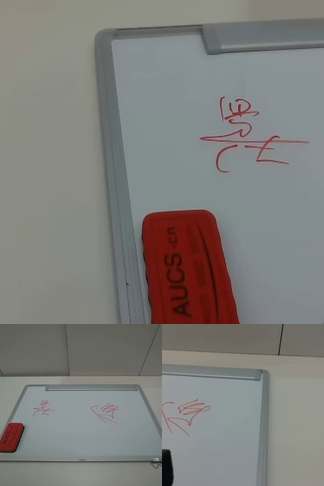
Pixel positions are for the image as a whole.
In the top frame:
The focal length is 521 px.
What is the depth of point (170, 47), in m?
0.574
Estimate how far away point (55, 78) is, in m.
0.540
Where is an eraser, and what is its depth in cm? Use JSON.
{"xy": [188, 285], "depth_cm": 37.1}
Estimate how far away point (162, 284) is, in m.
0.372
